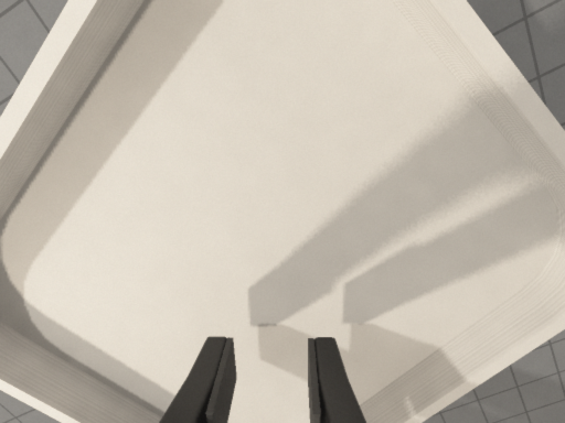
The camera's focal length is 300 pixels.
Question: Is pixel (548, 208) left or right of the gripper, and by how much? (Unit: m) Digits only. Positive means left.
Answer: -0.112

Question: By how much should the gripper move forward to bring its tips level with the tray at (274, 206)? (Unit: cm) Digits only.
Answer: 1.9

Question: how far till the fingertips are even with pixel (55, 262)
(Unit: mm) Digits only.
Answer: 16

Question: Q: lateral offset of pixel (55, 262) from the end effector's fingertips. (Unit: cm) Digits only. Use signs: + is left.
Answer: 9.5

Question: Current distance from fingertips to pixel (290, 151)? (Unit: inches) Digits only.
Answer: 3.3

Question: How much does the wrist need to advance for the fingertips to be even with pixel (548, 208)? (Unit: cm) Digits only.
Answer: 2.2

